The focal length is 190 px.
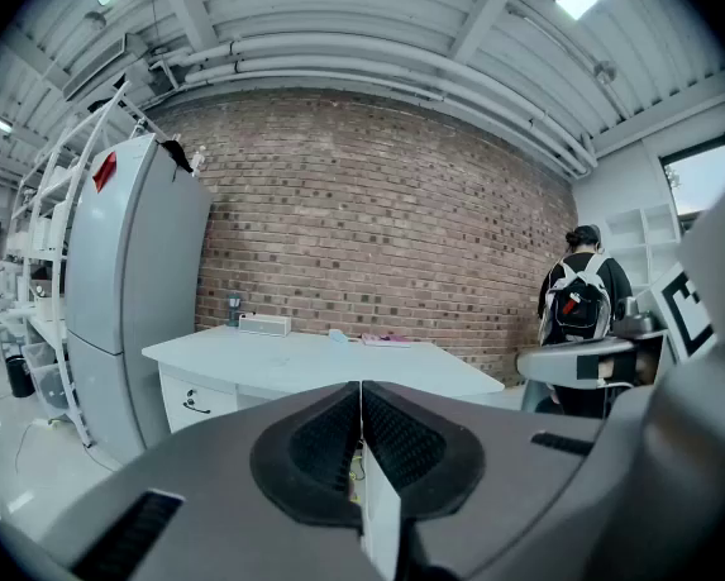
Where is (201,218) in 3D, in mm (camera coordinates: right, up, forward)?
(-895, 405, 838)

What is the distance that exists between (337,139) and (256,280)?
1037 mm

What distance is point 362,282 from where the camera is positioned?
3.557 ft

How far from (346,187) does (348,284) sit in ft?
1.92

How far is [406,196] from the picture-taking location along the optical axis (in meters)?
1.12

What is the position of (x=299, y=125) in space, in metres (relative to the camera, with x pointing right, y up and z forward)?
(-0.425, 1.123, 1.023)

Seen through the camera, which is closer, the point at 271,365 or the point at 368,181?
the point at 271,365

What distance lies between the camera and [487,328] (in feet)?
3.98

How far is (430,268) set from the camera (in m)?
1.15

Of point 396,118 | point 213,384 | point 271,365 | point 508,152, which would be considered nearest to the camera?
point 213,384

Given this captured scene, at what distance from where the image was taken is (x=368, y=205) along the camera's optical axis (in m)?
1.09

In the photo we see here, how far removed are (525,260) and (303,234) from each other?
1.69 m

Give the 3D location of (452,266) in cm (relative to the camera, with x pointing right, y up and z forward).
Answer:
(58.2, 15.6, 116.9)

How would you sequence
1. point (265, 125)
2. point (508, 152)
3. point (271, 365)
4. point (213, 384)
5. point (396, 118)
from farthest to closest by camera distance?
point (508, 152), point (396, 118), point (265, 125), point (271, 365), point (213, 384)

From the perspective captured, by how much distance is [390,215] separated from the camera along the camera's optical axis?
43.64 inches

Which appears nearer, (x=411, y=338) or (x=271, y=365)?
(x=271, y=365)

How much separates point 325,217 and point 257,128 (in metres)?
0.87

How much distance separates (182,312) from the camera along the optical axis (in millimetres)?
772

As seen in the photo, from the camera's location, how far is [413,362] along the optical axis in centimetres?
73.4

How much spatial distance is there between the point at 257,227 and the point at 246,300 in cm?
43.1

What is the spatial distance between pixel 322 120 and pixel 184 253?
1208 mm

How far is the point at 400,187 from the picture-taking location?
1120mm
